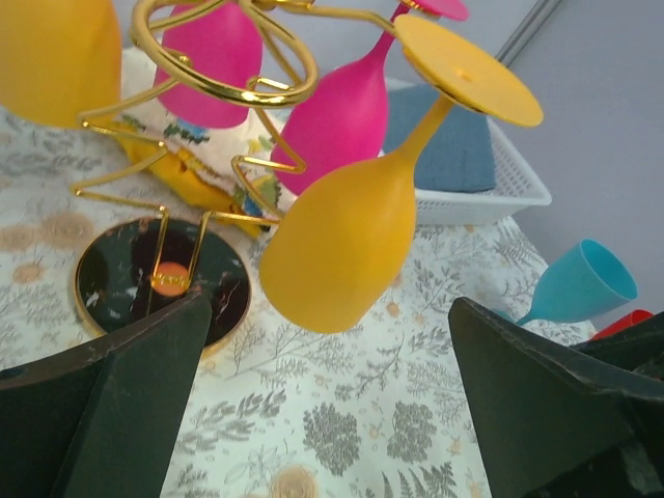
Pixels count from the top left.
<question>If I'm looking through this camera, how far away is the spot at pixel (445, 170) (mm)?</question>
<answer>658 mm</answer>
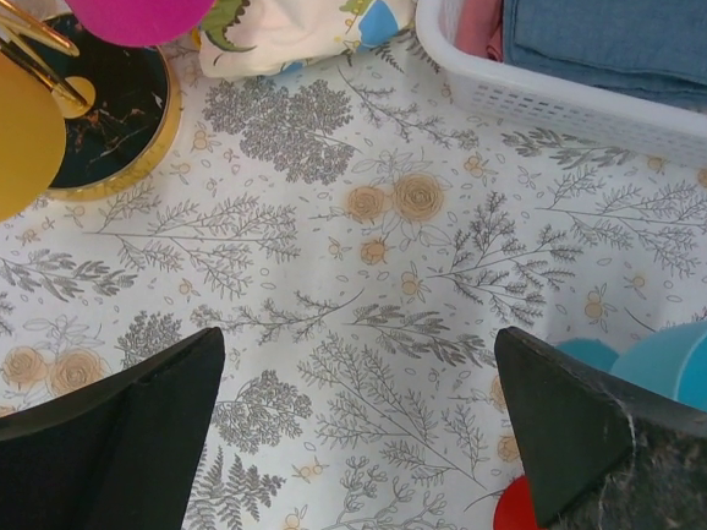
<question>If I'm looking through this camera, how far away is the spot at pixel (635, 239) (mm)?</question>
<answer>362 mm</answer>
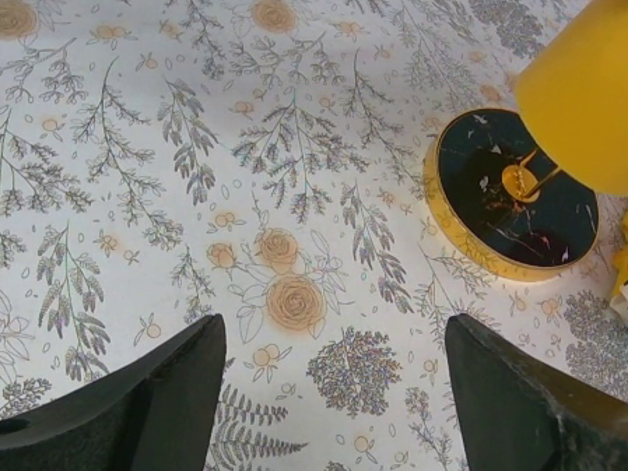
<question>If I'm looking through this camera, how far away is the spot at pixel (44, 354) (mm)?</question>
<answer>308 mm</answer>
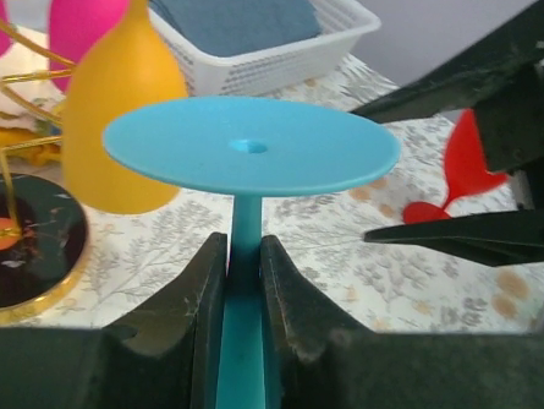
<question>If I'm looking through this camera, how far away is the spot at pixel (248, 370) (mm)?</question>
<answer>127 mm</answer>
